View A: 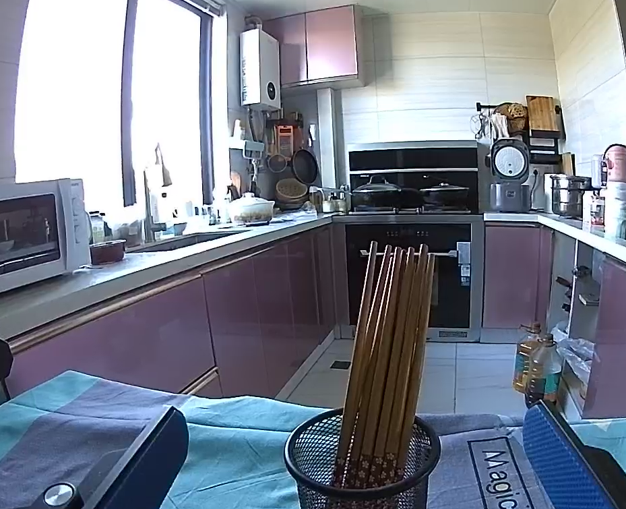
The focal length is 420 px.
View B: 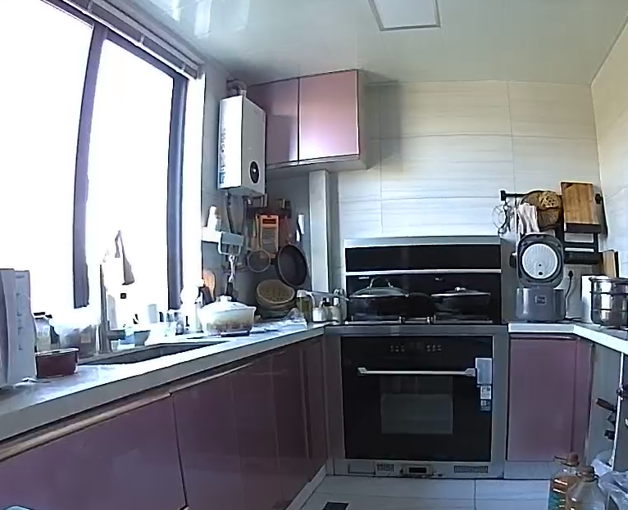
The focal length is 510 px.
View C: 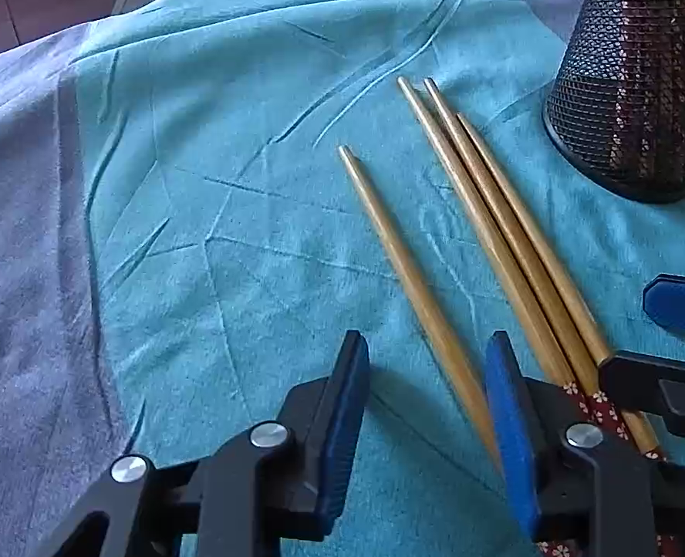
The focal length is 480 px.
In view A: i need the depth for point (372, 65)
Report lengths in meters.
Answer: Point (372, 65) has a depth from the camera of 2.71m.
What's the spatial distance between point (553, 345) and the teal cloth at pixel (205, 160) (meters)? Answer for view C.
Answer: The actual distance between point (553, 345) and the teal cloth at pixel (205, 160) is close to 0.13m.
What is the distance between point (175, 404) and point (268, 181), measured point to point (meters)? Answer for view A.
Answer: Going straight from point (175, 404) to point (268, 181) covers 2.40m.
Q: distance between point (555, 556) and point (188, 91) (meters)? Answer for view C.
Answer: Point (188, 91) lies at a distance from point (555, 556) of about 0.20m.
